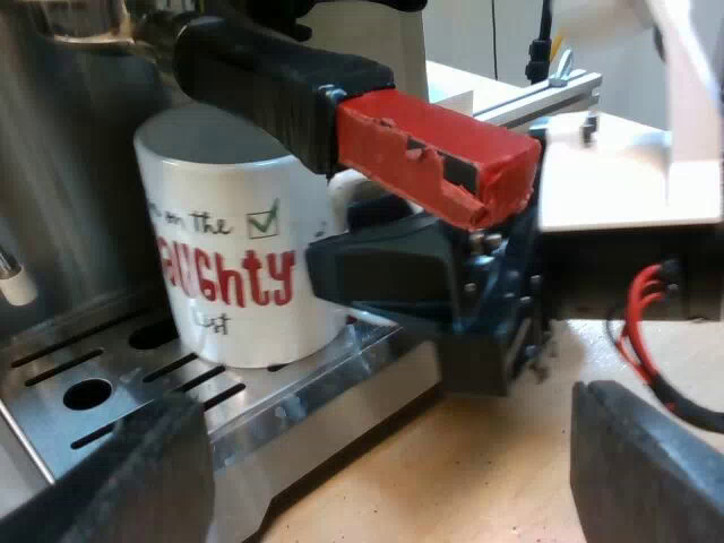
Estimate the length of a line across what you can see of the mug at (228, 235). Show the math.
True size ~ 7.6 cm
Edges: (158, 251), (345, 210)
Size in the image = sqrt((345 - 158)**2 + (251 - 210)**2) = 191 px
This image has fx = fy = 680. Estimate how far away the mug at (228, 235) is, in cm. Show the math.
Depth = focal length * true size / size in the image = 680 * 7.6 / 191 = 27.1 cm
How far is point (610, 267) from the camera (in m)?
0.209
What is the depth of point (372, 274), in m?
0.224
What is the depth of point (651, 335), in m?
0.398
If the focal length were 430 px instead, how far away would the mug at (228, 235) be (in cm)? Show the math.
Depth = focal length * true size / size in the image = 430 * 7.6 / 191 = 17.1 cm
